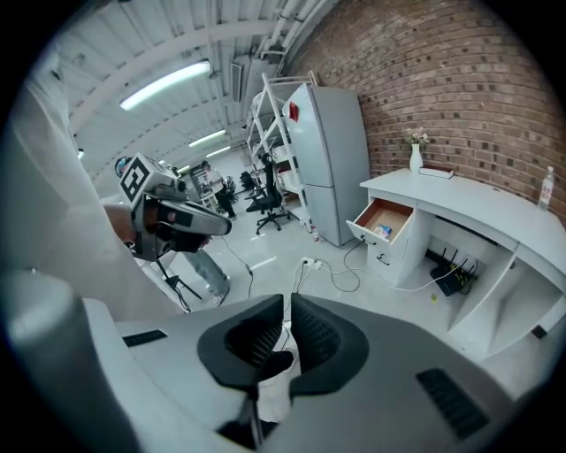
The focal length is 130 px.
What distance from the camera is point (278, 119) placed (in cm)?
126.0

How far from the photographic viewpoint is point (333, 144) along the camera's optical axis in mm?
1010

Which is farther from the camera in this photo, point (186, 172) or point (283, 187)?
point (186, 172)

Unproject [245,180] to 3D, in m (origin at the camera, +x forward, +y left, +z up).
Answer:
(4.952, 1.601, 1.816)

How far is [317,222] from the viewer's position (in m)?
1.686

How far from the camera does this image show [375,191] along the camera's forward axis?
0.752m

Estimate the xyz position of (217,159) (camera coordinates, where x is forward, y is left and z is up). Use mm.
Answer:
(4735, 2758, 2696)

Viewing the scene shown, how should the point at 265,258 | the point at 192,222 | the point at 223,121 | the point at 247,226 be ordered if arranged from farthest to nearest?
the point at 223,121
the point at 247,226
the point at 265,258
the point at 192,222

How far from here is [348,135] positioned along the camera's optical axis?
1.031 meters

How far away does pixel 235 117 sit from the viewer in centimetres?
345.8

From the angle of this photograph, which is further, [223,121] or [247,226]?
[223,121]

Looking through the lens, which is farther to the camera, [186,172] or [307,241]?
[186,172]

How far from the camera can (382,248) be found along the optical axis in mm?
650

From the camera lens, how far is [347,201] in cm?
127.9

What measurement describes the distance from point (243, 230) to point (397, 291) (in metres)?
2.560

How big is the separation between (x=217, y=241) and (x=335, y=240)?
2252 millimetres

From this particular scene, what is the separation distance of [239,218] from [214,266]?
7.457 feet

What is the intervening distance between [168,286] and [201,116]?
3988 mm

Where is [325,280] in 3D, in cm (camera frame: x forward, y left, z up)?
(119.9, -36.6, -50.8)

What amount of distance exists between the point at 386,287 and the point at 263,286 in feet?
3.840

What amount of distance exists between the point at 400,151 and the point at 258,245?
2.086 metres

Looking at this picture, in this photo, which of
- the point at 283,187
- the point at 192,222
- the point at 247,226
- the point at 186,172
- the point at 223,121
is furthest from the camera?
the point at 186,172

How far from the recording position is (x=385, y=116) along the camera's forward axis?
33.47 inches
